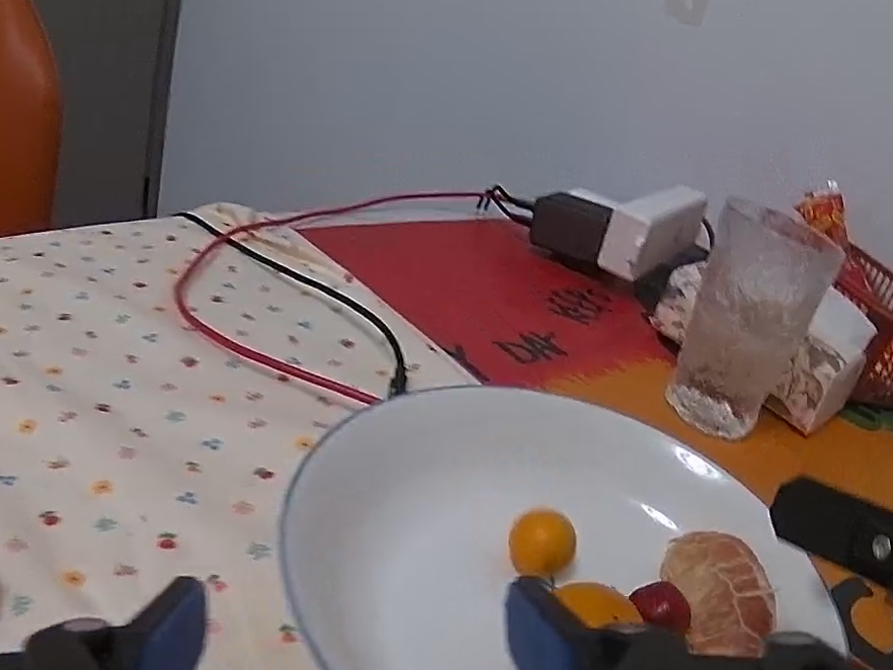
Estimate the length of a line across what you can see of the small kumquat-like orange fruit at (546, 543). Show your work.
Actual span ≈ 2.6 cm
Endpoints: (508, 543), (576, 543)
Span in pixels = 576 − 508 = 68 px
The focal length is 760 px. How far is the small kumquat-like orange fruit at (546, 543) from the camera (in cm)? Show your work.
Depth = focal length × actual span / span in pixels = 760 × 2.6 / 68 = 29.1 cm
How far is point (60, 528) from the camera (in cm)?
26.0
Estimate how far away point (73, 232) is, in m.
0.47
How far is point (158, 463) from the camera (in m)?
0.30
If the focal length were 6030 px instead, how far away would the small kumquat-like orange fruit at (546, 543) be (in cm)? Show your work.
Depth = focal length × actual span / span in pixels = 6030 × 2.6 / 68 = 230.6 cm
